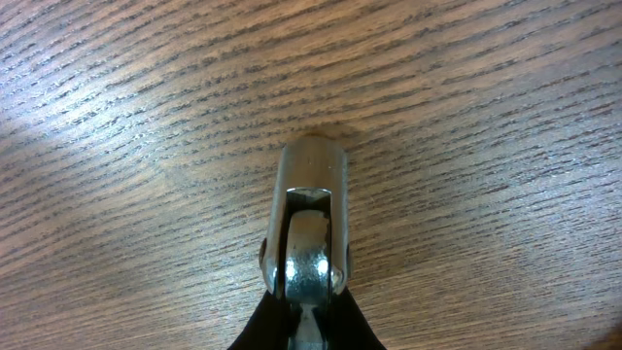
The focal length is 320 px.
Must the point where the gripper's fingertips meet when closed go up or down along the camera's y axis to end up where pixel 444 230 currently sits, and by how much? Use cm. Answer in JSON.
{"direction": "up", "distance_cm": 1.9}

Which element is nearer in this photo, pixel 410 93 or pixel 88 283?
pixel 410 93

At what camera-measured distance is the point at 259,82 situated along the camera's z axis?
0.07 meters

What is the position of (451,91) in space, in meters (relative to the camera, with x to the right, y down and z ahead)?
(0.033, -0.019, 0.072)

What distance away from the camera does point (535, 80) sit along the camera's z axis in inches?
2.77

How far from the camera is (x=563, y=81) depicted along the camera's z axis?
0.07 meters

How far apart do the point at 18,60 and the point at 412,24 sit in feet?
0.30

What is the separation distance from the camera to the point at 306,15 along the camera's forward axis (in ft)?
0.22

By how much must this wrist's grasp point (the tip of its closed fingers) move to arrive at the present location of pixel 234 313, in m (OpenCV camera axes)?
(-0.024, 0.011, 0.007)

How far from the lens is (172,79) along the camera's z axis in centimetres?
7.5

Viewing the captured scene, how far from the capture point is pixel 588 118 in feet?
0.24

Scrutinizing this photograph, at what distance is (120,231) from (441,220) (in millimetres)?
92

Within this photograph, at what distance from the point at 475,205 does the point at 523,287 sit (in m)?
0.03

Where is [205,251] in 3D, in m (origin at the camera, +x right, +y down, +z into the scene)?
(-0.030, 0.023, 0.093)

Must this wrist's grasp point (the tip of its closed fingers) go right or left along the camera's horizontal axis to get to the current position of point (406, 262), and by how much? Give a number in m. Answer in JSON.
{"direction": "right", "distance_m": 0.029}

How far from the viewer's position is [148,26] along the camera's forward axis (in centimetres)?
7.1

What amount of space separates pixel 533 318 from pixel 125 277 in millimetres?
128

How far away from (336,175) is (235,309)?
0.202 feet

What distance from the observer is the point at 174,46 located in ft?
0.24

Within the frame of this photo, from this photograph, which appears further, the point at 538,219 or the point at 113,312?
the point at 113,312

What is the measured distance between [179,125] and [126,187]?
25 mm

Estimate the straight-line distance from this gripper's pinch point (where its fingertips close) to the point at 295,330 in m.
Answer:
0.03

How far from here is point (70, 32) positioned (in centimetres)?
7.2

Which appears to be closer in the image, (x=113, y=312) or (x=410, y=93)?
(x=410, y=93)

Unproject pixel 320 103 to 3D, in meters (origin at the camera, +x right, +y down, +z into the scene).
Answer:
(0.003, -0.017, 0.075)
